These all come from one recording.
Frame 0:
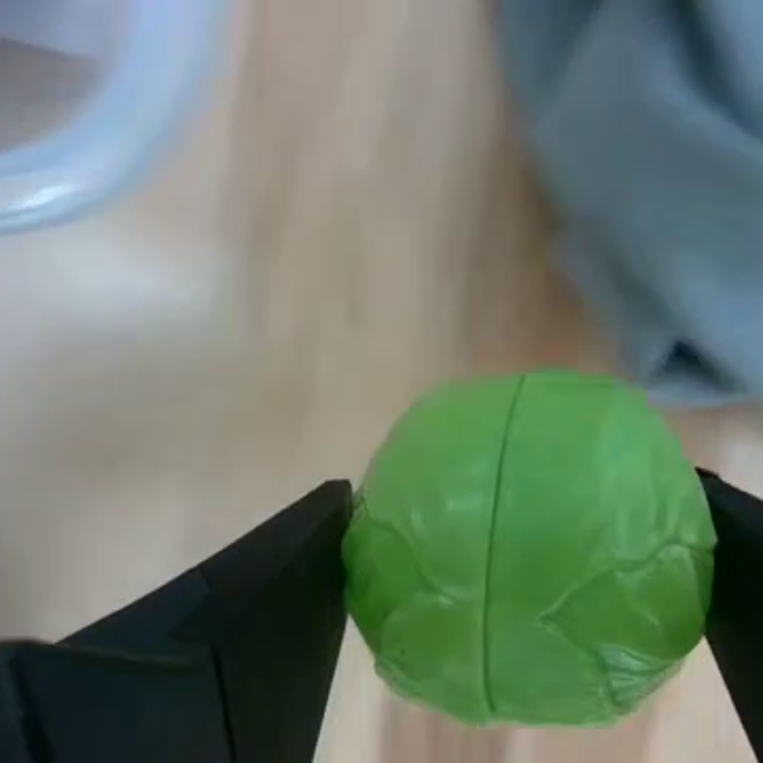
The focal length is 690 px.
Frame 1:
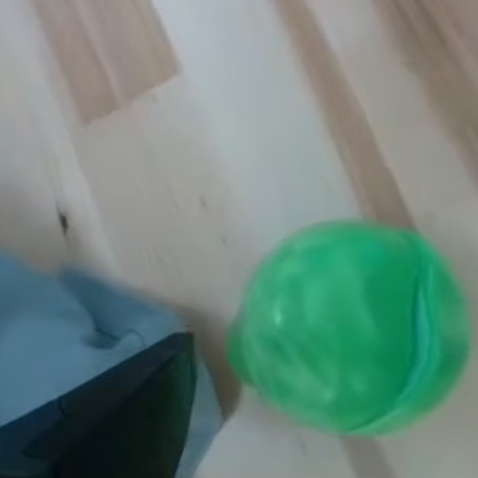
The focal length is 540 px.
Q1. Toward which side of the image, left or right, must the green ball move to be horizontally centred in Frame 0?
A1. left

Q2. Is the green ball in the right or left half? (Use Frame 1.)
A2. right

